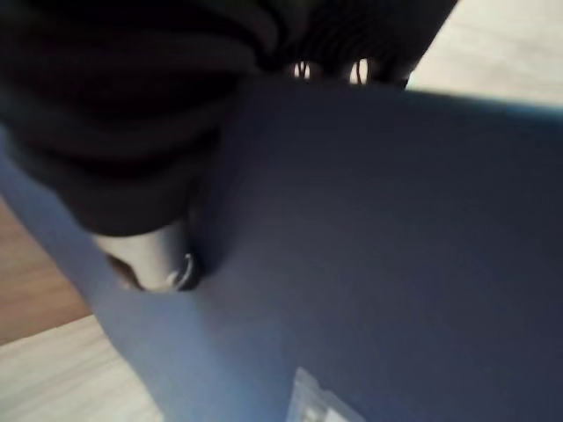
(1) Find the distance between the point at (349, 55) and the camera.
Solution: 7.7 cm
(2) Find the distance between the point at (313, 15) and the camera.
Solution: 6.7 cm
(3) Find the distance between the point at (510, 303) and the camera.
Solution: 4.4 cm
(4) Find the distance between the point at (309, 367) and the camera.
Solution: 7.7 cm
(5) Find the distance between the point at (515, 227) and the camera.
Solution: 4.1 cm
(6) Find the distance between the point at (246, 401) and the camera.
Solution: 10.3 cm
